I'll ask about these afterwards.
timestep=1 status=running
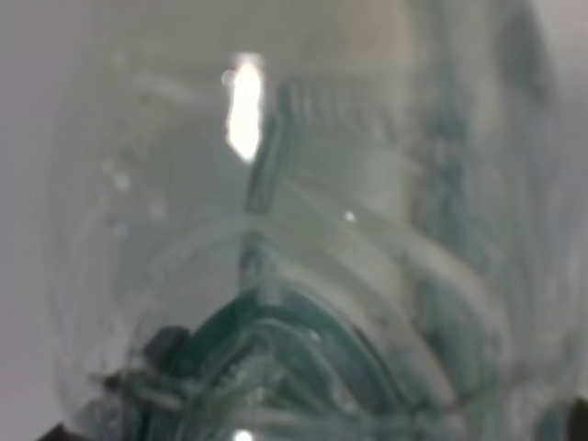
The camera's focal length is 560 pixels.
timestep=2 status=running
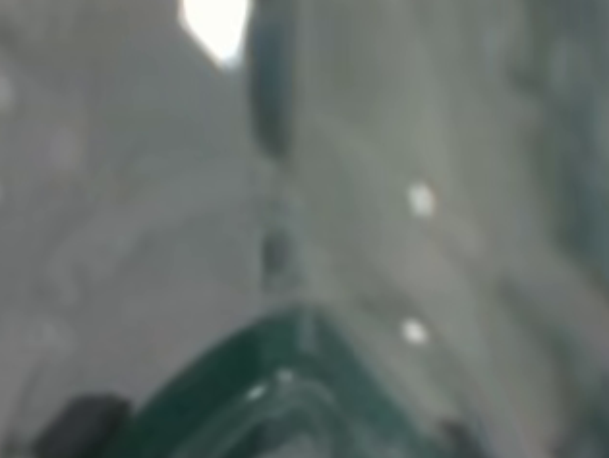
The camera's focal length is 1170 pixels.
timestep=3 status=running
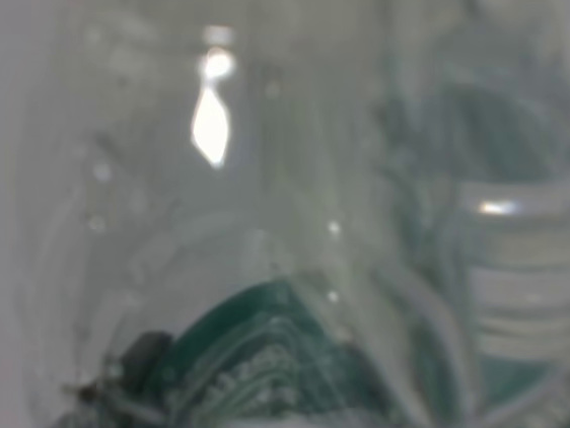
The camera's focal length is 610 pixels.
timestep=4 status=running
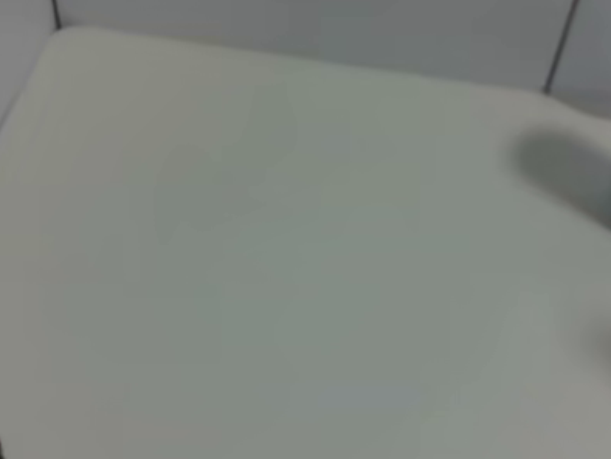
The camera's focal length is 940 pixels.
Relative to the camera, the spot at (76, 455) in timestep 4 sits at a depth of 51.3 centimeters.
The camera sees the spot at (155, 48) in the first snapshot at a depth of 30.4 centimeters.
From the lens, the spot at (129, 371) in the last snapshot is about 55.5 centimeters away.
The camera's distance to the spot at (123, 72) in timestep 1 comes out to 30.3 centimeters.
